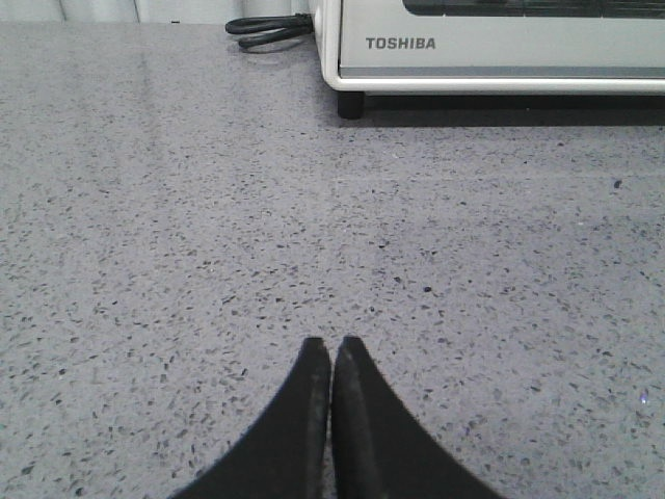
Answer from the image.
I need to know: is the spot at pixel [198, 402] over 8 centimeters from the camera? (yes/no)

Yes

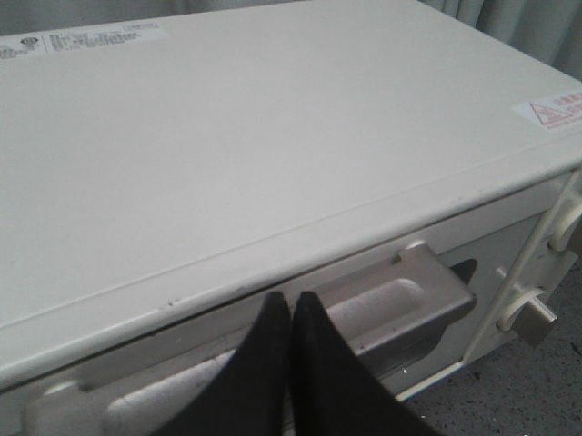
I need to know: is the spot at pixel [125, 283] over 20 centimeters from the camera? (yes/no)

No

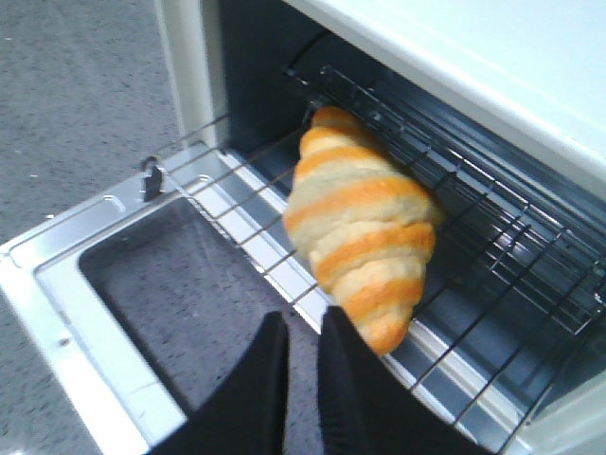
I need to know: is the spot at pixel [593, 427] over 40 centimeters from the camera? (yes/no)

No

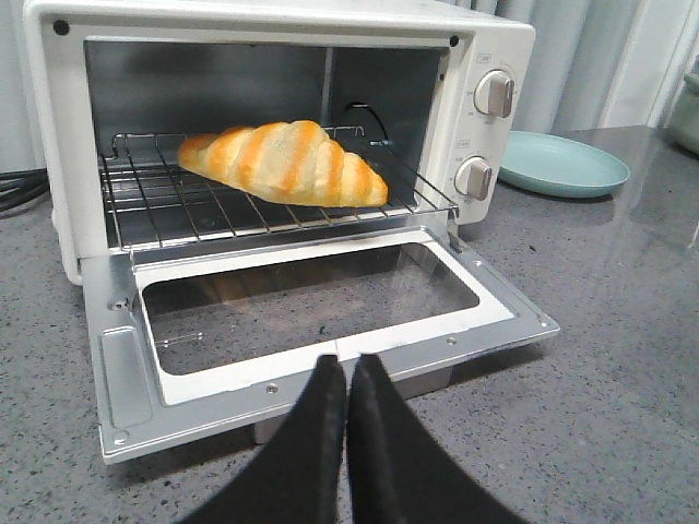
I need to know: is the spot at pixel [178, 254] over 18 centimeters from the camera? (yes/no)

Yes

